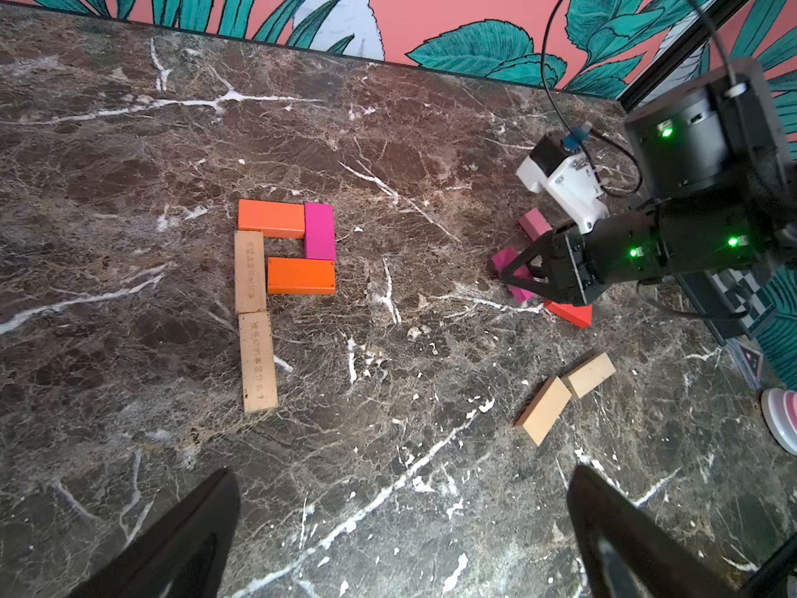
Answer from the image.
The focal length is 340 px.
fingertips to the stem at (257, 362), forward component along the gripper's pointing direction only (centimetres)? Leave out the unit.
15.9

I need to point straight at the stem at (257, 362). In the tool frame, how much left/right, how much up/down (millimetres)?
left 116 / down 83

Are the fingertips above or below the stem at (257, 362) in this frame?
below

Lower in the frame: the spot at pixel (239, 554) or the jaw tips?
the spot at pixel (239, 554)

